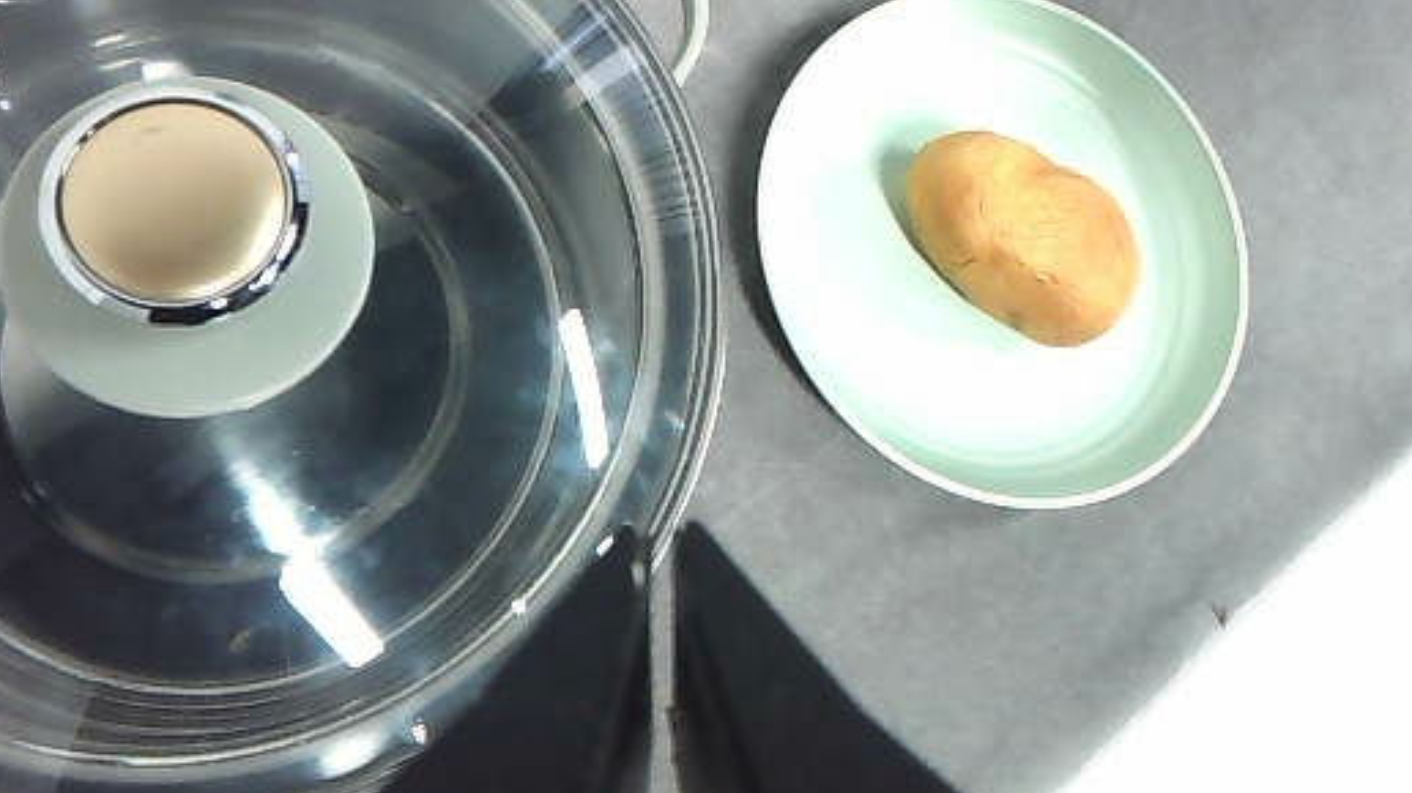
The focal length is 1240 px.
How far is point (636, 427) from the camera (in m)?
0.31
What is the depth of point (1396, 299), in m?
0.55
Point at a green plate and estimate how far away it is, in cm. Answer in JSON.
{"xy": [1005, 419], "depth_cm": 48.3}
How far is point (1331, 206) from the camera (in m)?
0.55
